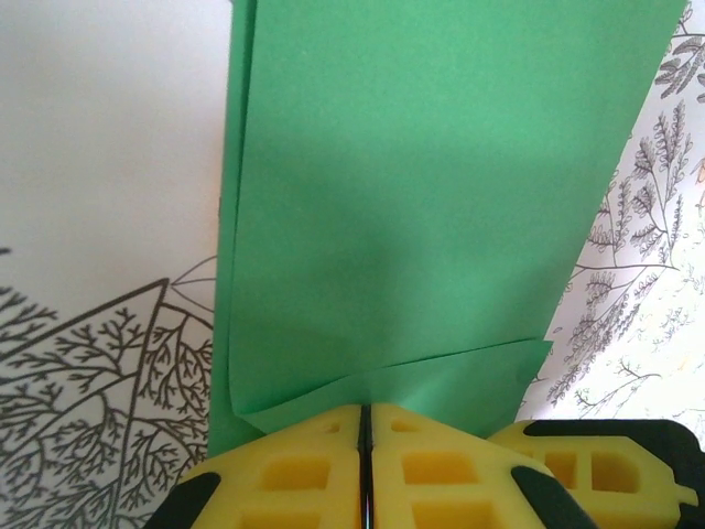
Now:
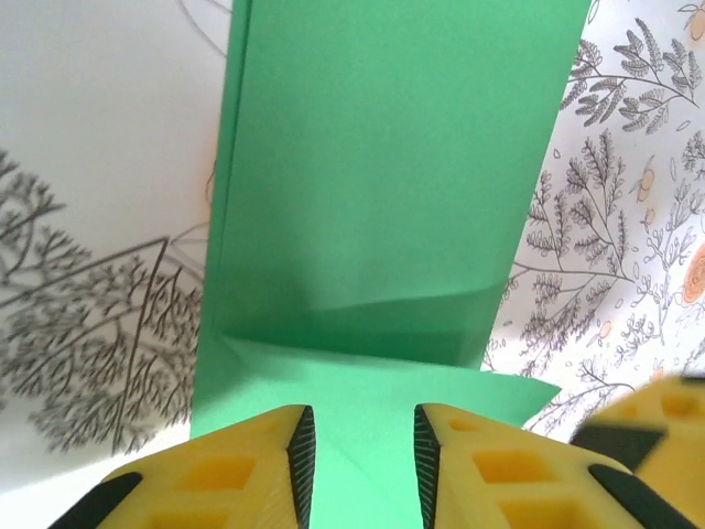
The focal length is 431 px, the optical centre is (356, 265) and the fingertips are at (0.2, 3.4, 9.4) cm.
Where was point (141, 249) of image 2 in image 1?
[129, 299]
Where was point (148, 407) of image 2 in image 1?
[150, 490]
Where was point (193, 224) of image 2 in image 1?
[198, 260]
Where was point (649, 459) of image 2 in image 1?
out of view
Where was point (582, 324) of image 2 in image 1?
[626, 320]
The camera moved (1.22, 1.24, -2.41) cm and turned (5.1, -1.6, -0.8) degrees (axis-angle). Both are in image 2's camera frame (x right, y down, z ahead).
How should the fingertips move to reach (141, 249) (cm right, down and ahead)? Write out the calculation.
Same point in image 1: (129, 299)
Lens distortion: small
Corrected for the turn = (129, 299) rotated by (-5.1, 1.6, 0.8) degrees = (141, 334)
Shift in y = 334 − 249 = 85 px
Pixels from centre = 334 − 265 = 69 px
Depth = (focal length × move down − pixels from centre × move ahead) / shift = (431 × 1.24 − 69 × (-2.41)) / 85 = (534.44 − (-166.29)) / 85 = 700.73 / 85 = 8.2 cm
Right of the camera = (x − centre x) × depth / focal length = (141 − 356) × 8.2 / 431 = -4.1 cm
Down from the camera = (y − centre y) × depth / focal length = (249 − 265) × 8.2 / 431 = -0.3 cm
From the fingertips = (right, down, depth) − fingertips = (-4.1, -0.3, 8.2) − (0.2, 3.4, 9.4) = (-4.3, -3.7, -1.2) cm
Between the fingers? no
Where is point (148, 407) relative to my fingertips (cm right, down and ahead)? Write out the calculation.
Same point in image 1: (150, 490)
Lens distortion: small
Corrected for the turn = (150, 490) rotated by (-5.1, 1.6, 0.8) degrees = (151, 535)
Shift in y = 535 − 407 = 128 px
Pixels from centre = 535 − 265 = 270 px
Depth = (focal length × move down − pixels from centre × move ahead) / shift = (431 × 1.24 − 270 × (-2.41)) / 128 = (534.44 − (-650.7)) / 128 = 1185.14 / 128 = 9.3 cm
Right of the camera = (x − centre x) × depth / focal length = (148 − 356) × 9.3 / 431 = -4.5 cm
Down from the camera = (y − centre y) × depth / focal length = (407 − 265) × 9.3 / 431 = 3.1 cm
From the fingertips = (right, down, depth) − fingertips = (-4.5, 3.1, 9.3) − (0.2, 3.4, 9.4) = (-4.7, -0.3, -0.1) cm
Between the fingers? maybe
